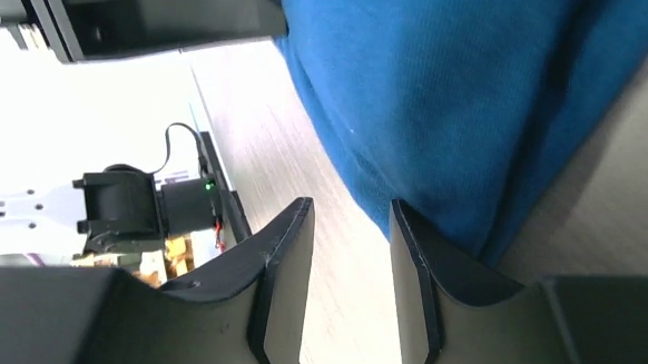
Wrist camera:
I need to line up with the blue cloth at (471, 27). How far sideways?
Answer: Right by 2.8 cm.
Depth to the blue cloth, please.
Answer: Roughly 9.7 cm.
